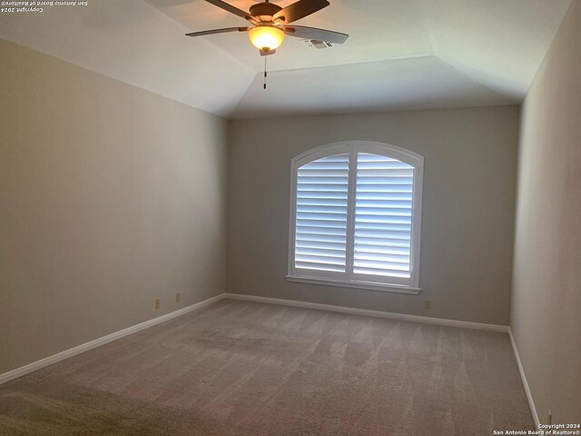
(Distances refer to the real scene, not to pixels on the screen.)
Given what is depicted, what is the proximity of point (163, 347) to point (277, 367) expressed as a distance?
4.00 feet

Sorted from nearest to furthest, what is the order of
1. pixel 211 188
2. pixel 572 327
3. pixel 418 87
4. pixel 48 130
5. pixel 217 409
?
pixel 572 327 → pixel 217 409 → pixel 48 130 → pixel 418 87 → pixel 211 188

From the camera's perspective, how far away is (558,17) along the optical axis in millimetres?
2477

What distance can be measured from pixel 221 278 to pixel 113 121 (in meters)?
2.86

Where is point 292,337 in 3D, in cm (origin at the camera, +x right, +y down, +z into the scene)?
(2, 130, 457)

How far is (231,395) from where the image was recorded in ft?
10.5

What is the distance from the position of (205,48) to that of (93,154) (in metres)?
1.54

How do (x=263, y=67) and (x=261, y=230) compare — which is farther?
(x=261, y=230)

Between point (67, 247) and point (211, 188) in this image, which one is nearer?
point (67, 247)

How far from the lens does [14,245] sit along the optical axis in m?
3.31

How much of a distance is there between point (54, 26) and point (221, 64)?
177 centimetres

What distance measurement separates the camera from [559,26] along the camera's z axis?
259 cm

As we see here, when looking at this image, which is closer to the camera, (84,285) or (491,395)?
(491,395)

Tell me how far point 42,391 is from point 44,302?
2.48 feet

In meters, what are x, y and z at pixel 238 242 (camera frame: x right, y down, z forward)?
(-0.78, 0.37, 6.27)

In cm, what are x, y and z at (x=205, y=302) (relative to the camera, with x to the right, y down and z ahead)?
(-119, 117, 585)

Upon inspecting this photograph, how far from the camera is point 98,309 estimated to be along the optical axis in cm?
414

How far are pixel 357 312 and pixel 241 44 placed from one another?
3.57 metres

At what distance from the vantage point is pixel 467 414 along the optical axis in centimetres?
299

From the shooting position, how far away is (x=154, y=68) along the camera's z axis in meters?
4.27

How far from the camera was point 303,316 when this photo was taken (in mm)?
5387

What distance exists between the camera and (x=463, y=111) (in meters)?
5.04

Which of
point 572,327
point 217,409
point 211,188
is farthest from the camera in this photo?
point 211,188
